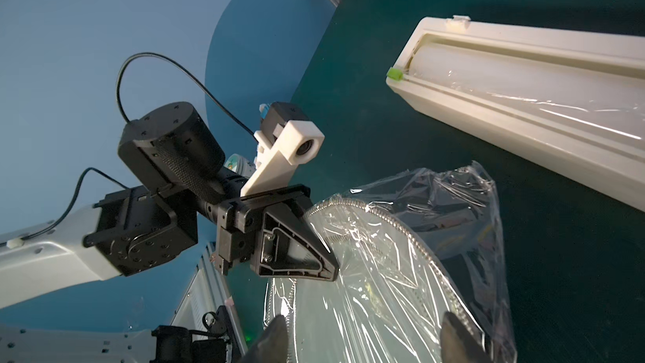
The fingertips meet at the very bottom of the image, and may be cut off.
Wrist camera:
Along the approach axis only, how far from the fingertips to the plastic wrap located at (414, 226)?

Something like 3.0 in.

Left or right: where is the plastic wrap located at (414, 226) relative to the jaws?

Right.

